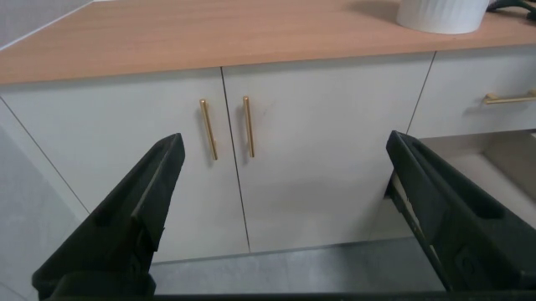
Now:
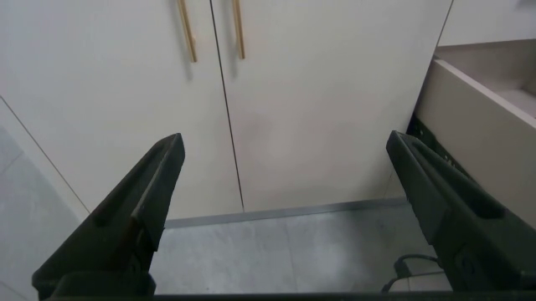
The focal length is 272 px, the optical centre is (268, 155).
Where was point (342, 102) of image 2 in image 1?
[331, 177]
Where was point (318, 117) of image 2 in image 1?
[312, 187]
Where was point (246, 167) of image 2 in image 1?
[253, 221]
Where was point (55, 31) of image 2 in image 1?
[111, 143]
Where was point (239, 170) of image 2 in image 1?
[247, 224]
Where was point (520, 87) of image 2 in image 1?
[479, 152]
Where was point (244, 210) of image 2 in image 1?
[250, 250]
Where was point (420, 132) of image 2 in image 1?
[396, 196]
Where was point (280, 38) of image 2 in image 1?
[281, 140]
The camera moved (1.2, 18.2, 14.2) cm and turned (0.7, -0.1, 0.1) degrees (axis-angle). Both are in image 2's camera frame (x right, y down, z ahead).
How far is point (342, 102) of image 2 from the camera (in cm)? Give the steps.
In image 1: (331, 177)
Lens distortion: small
Corrected for the turn = (331, 177) rotated by (-0.7, 0.1, -0.1) degrees = (332, 180)
Parallax in y = 180 - 102 = 78 px
Pixels from centre = 180 - 155 = 25 px
Depth = (focal length * move down - pixels from centre * move ahead) / parallax = (272 * 18.2 - 25 * 14.2) / 78 = (4950.4 - 355) / 78 = 4595.4 / 78 = 58.9 cm
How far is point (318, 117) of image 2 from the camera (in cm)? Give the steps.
In image 1: (312, 187)
Lens distortion: small
Corrected for the turn = (312, 187) rotated by (-0.7, 0.1, -0.1) degrees = (313, 190)
Parallax in y = 190 - 117 = 73 px
Pixels from centre = 190 - 155 = 35 px
Depth = (focal length * move down - pixels from centre * move ahead) / parallax = (272 * 18.2 - 35 * 14.2) / 73 = (4950.4 - 497) / 73 = 4453.4 / 73 = 61.0 cm
